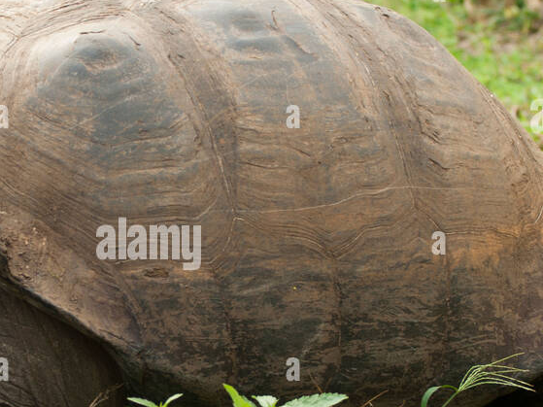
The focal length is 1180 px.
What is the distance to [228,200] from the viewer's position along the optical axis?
3.29m

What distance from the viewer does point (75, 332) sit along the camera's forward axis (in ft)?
10.8

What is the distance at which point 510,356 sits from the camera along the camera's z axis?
12.1 feet

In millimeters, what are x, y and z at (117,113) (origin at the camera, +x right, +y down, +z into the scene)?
(-427, -250, 3275)

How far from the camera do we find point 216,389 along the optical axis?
332 centimetres

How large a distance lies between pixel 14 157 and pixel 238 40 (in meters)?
0.75

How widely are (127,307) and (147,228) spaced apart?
220 mm

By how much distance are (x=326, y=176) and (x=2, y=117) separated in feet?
3.05

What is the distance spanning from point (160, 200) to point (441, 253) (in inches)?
34.2

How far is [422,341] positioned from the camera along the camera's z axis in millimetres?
3527

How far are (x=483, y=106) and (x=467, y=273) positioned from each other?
60 cm

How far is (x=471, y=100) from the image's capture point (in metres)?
3.83

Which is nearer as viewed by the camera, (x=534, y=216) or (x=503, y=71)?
(x=534, y=216)

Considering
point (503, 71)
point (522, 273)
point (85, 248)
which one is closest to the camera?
point (85, 248)

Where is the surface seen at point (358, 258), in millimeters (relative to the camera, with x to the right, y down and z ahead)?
(247, 159, 3410)

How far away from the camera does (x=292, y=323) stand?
11.0 ft

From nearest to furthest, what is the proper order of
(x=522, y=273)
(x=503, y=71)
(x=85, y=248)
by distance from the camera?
1. (x=85, y=248)
2. (x=522, y=273)
3. (x=503, y=71)

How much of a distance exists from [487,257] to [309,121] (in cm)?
70

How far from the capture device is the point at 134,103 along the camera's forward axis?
3292 millimetres

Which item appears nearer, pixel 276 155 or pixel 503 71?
pixel 276 155

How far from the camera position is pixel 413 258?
3.48 m

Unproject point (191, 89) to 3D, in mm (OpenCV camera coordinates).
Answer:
(-226, -320, 3372)
